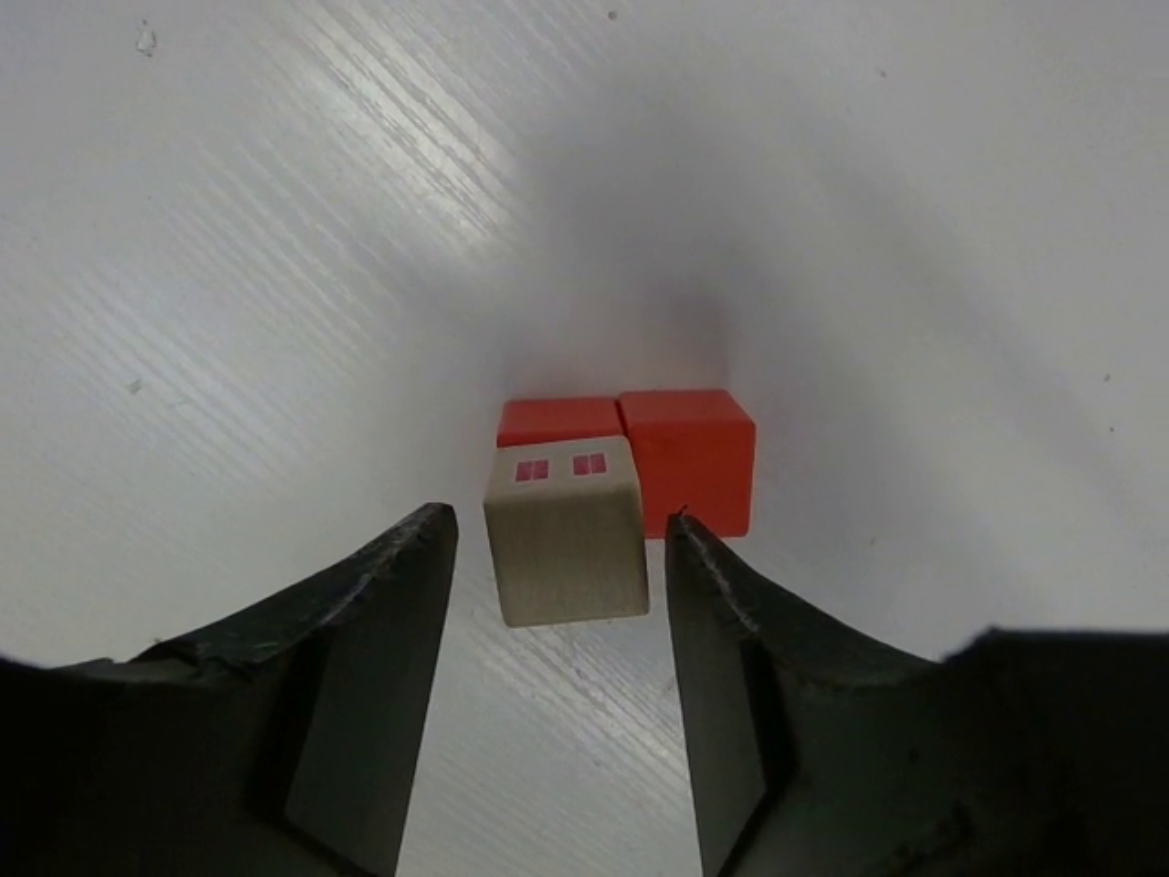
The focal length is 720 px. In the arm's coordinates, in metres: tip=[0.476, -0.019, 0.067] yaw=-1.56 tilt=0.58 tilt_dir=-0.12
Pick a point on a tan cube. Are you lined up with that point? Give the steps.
Tan cube: pixel (561, 507)
Where the gripper would land: (555, 525)
Error right in the picture: about 0.001 m
Error up in the picture: about 0.009 m
Picture right, in the arm's axes = (cos(yaw), sin(yaw)) = (cos(-1.56), sin(-1.56)) = (0.011, -1.000)
Picture up, in the arm's axes = (-sin(yaw), cos(yaw)) = (1.000, 0.011)
Move = error right * picture right + error up * picture up = 0.001 * (0.011, -1.000) + 0.009 * (1.000, 0.011) = (0.009, -0.001) m
Goal = tip + move = (0.476, -0.019) + (0.009, -0.001) = (0.485, -0.020) m
Length of the move = sqrt(0.009^2 + (-0.001)^2) = 0.009 m
Lined up (within 0.02 m)? 0.009 < 0.02, so yes
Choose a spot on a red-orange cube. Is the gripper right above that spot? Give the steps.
Red-orange cube: pixel (534, 421)
Where the gripper would land: (555, 525)
Error right in the picture: about -0.004 m
Error up in the picture: about 0.014 m
Picture right, in the arm's axes = (cos(yaw), sin(yaw)) = (cos(-1.56), sin(-1.56)) = (0.011, -1.000)
Picture up, in the arm's axes = (-sin(yaw), cos(yaw)) = (1.000, 0.011)
Move = error right * picture right + error up * picture up = -0.004 * (0.011, -1.000) + 0.014 * (1.000, 0.011) = (0.014, 0.004) m
Goal = tip + move = (0.476, -0.019) + (0.014, 0.004) = (0.490, -0.015) m
Length of the move = sqrt(0.014^2 + 0.004^2) = 0.015 m
Lined up (within 0.02 m)? 0.015 < 0.02, so yes
